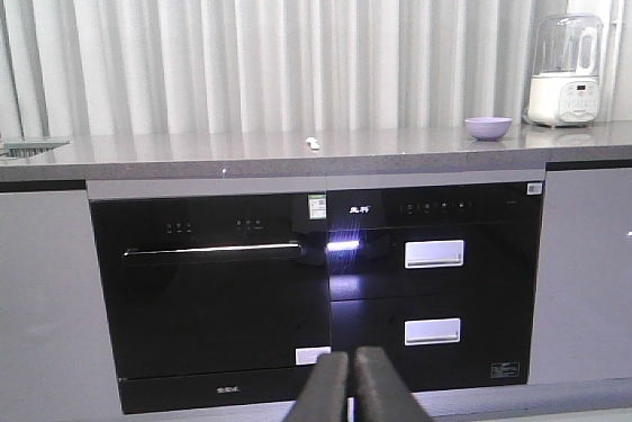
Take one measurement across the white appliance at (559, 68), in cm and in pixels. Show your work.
True size ≈ 21.7 cm
Edges: (533, 68), (597, 70)
Size in the image = √((597 - 533)² + (70 - 68)²) = 64 px
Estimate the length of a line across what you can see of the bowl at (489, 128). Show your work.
True size ≈ 11.0 cm
Edges: (467, 128), (507, 128)
Size in the image = 507 - 467 = 40 px
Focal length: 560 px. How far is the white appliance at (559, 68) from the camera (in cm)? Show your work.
Depth = focal length × true size / size in the image = 560 × 21.7 / 64 = 189.9 cm
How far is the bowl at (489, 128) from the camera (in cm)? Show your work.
Depth = focal length × true size / size in the image = 560 × 11.0 / 40 = 154.0 cm
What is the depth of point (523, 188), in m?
1.479
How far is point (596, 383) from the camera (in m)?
1.713
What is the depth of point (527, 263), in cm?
155.0
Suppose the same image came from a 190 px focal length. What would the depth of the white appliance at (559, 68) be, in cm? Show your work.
Depth = focal length × true size / size in the image = 190 × 21.7 / 64 = 64.4 cm
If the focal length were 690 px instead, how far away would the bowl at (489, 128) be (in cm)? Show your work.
Depth = focal length × true size / size in the image = 690 × 11.0 / 40 = 189.8 cm
